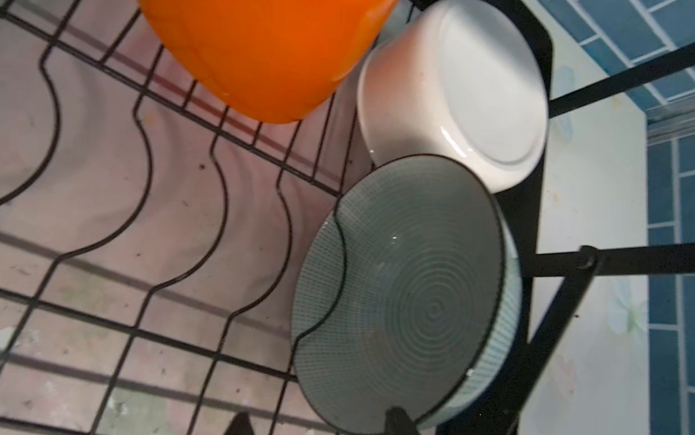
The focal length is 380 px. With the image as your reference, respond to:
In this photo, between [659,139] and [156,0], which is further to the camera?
[659,139]

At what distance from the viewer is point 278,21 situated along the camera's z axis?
14.2cm

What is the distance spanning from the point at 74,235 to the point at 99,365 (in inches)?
2.06

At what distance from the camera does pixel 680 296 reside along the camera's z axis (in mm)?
499

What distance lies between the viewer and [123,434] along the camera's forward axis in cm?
15.4

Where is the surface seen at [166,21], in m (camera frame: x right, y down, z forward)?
(-0.079, -0.079, 0.155)

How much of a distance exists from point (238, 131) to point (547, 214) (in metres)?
0.299

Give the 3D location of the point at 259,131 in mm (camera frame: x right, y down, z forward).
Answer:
(-48, -43, 202)

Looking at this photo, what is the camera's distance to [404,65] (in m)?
0.199

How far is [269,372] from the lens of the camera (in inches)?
6.69

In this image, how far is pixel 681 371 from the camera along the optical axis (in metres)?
0.472

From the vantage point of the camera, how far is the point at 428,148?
0.649 ft

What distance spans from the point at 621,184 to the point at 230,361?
0.478 meters

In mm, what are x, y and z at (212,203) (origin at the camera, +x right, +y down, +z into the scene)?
(-68, -7, 185)

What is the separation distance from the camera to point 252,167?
0.654ft

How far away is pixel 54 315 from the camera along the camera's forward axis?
145mm

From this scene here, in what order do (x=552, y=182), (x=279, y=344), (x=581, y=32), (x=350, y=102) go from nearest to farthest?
1. (x=279, y=344)
2. (x=350, y=102)
3. (x=552, y=182)
4. (x=581, y=32)

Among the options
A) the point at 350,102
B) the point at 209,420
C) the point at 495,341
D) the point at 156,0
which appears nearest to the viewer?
the point at 495,341

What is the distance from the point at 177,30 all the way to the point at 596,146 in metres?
0.450

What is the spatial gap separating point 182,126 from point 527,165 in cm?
18.5

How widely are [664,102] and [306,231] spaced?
22.85 inches

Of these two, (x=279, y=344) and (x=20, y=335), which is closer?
(x=20, y=335)

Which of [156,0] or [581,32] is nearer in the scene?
[156,0]
